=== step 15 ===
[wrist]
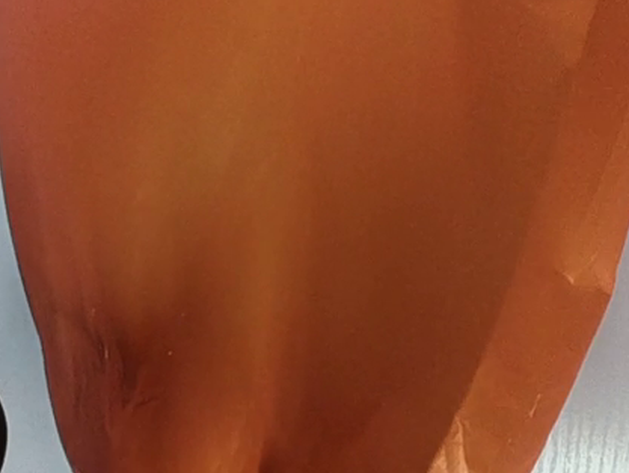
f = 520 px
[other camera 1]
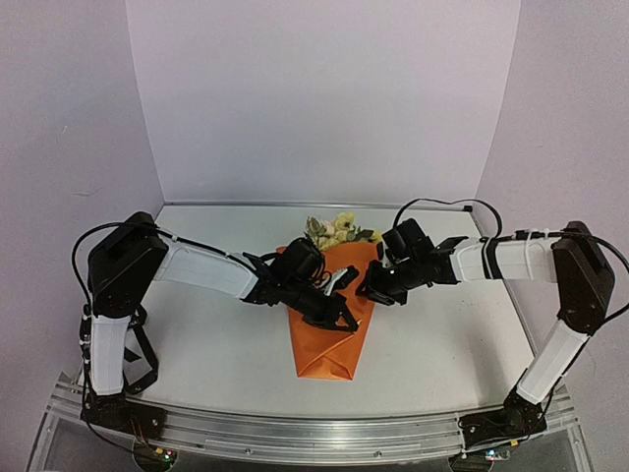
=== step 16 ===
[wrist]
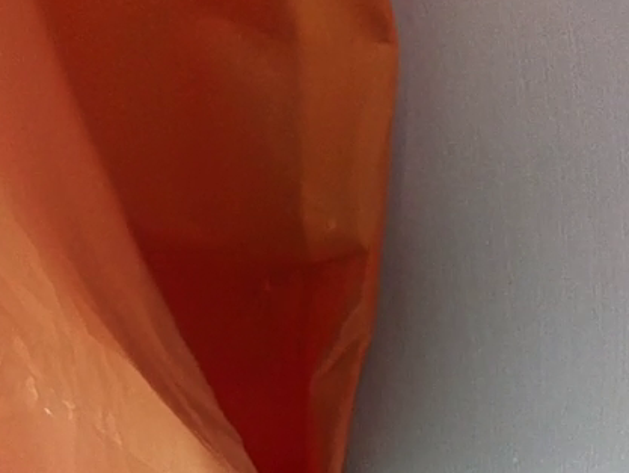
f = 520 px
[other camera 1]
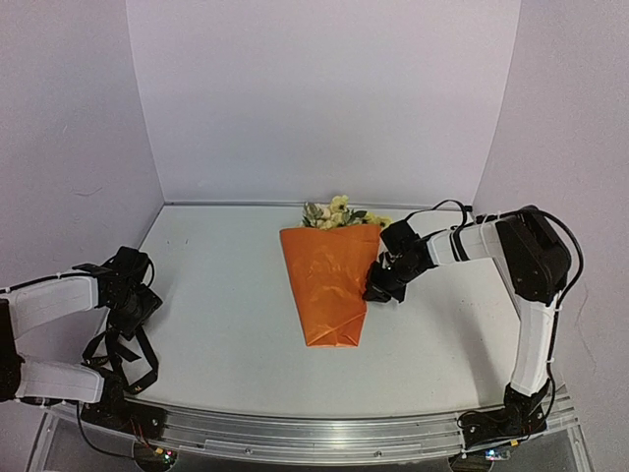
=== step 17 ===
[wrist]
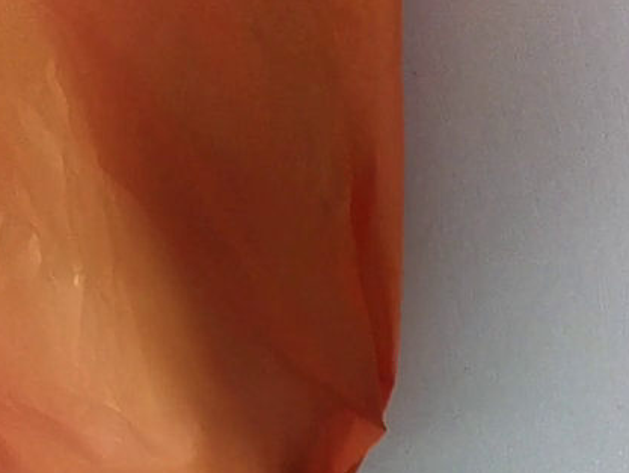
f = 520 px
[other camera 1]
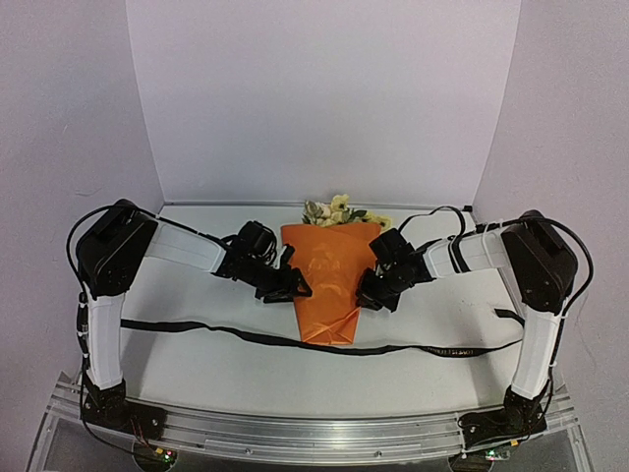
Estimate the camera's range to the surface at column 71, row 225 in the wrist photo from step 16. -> Approx. 103 mm.
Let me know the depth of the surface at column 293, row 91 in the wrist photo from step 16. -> Approx. 70 mm.
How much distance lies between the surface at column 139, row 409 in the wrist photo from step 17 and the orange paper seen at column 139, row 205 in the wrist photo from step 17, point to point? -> Approx. 46 mm.
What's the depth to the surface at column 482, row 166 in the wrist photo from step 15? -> Approx. 137 mm.
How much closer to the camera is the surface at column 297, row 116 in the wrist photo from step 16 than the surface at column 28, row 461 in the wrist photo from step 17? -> 75 mm.
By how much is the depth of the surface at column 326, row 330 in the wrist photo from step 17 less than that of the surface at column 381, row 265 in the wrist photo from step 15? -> 68 mm.
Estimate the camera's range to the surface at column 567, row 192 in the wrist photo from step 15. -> Approx. 129 mm.
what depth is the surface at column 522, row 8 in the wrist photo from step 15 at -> Approx. 128 mm.
